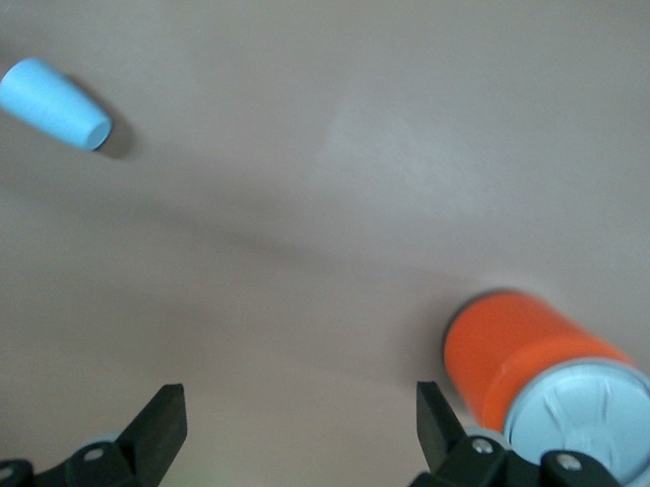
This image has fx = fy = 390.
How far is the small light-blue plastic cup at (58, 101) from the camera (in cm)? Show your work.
True size ≈ 7.4 cm
Opposite edges: (40, 129), (71, 82)
Apparent size = sqrt((71 - 40)^2 + (129 - 82)^2) = 56 px
Depth = focal length * true size / apparent size = 390 * 7.4 / 56 = 51.5 cm
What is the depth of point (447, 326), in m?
0.58
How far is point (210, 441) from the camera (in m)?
0.64
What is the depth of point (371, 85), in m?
0.53
